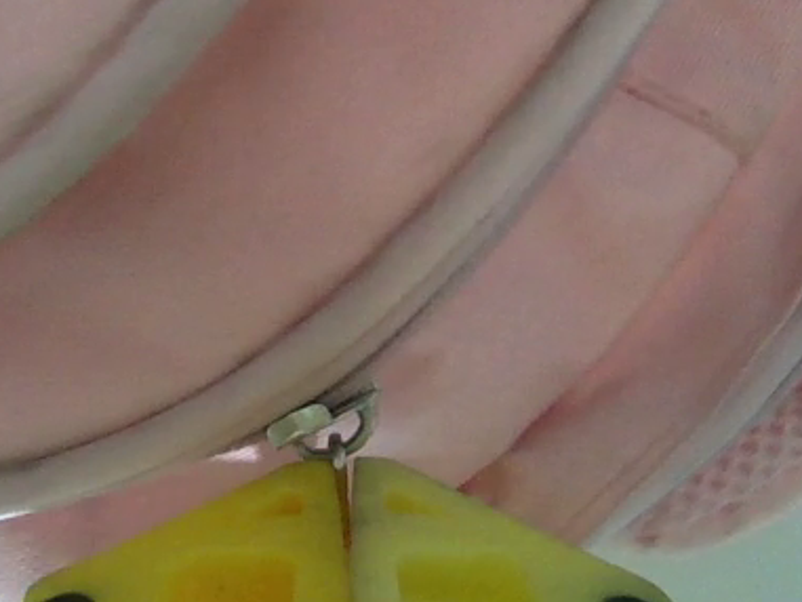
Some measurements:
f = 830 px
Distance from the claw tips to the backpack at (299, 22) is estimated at two inches.
